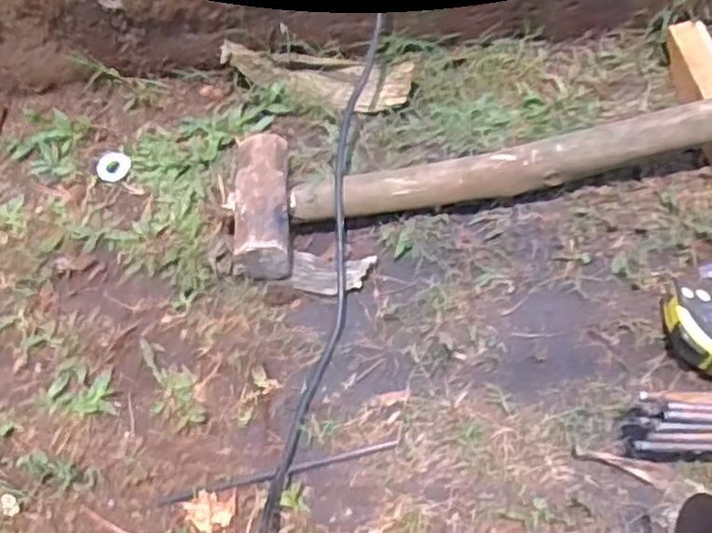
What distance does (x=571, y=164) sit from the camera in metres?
0.618

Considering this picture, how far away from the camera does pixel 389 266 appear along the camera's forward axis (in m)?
0.634

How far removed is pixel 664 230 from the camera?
621 millimetres

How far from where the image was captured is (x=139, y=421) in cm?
57.9

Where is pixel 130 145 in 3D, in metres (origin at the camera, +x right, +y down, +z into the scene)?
(-0.231, -0.124, 0.735)

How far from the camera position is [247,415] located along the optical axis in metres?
0.570

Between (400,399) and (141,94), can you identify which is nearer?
(400,399)

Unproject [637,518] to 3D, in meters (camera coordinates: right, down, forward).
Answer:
(0.201, 0.180, 0.509)

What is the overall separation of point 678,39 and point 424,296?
1.234ft

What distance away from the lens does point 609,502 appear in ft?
1.689

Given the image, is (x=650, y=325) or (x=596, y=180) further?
(x=596, y=180)

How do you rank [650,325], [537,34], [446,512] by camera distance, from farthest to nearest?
[537,34] > [650,325] > [446,512]

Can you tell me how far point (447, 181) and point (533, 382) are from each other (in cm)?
18.6

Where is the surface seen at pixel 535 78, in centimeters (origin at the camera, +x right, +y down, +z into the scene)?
(18.3, -19.1, 72.8)

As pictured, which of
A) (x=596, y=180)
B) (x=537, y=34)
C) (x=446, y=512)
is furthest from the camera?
(x=537, y=34)

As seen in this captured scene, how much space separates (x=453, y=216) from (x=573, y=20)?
0.855 feet

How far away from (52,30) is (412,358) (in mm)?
489

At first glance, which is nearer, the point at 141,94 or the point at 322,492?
the point at 322,492

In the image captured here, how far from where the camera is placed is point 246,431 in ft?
1.849

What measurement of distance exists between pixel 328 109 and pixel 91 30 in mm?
253

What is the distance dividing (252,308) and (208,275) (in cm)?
5.5

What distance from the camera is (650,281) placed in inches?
23.63

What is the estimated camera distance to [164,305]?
0.637m
